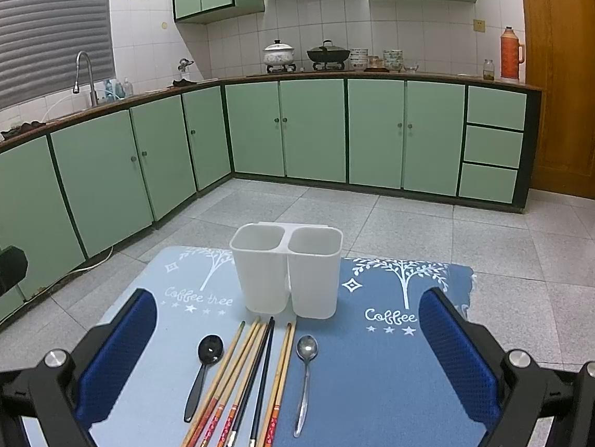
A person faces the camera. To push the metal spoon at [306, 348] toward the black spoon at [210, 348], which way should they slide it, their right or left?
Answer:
right
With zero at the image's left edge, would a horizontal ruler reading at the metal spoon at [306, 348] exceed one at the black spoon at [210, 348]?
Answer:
yes
